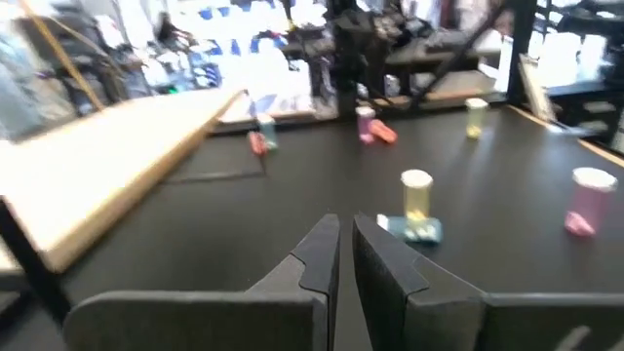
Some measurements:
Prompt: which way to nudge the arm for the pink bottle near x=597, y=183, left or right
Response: Right

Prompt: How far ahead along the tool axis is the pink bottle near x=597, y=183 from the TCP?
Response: 167 mm

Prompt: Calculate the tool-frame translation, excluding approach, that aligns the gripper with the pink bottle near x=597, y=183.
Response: 244 mm right, 45 mm down

